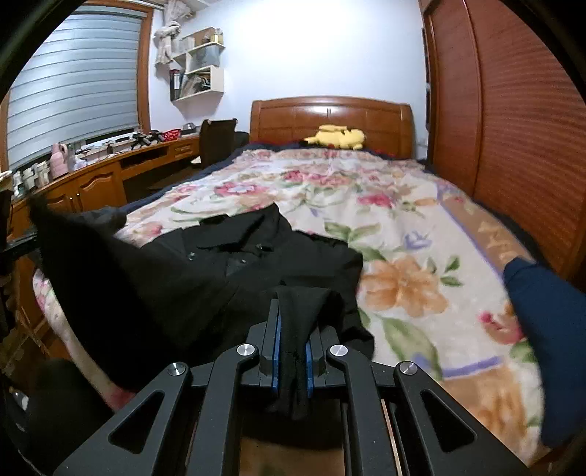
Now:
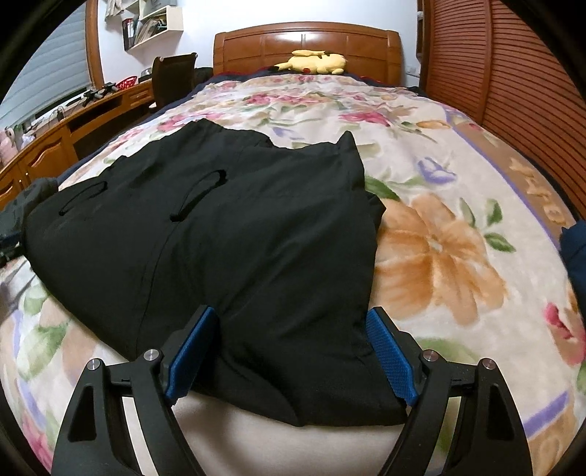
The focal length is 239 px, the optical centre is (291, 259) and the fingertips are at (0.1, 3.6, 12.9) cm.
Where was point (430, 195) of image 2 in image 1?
[407, 257]
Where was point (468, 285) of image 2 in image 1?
[420, 301]
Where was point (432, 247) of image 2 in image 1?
[400, 283]
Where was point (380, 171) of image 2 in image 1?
[377, 243]
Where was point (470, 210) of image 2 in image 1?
[433, 264]
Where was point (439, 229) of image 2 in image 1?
[408, 275]
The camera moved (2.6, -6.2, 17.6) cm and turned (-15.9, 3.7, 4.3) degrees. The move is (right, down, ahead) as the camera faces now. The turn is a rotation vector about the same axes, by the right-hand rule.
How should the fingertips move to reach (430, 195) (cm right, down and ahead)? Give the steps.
Match in image 1: (407, 257)
Lens distortion: too large to triangulate
Depth by eye ≈ 24.5 cm
Right of the camera ≈ 16.8 cm
Down from the camera ≈ -7.7 cm
Offset = (right, down, depth) - fingertips = (16.8, -7.7, 24.5) - (0.1, 3.6, 12.9) = (16.7, -11.3, 11.6) cm
Between the fingers? no
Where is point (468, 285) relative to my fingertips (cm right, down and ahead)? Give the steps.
Match in image 1: (420, 301)
Lens distortion: too large to triangulate
Depth by eye ≈ 15.5 cm
Right of the camera ≈ 14.5 cm
Down from the camera ≈ 2.1 cm
Offset = (right, down, depth) - fingertips = (14.5, 2.1, 15.5) - (0.1, 3.6, 12.9) = (14.4, -1.5, 2.6) cm
Between the fingers? no
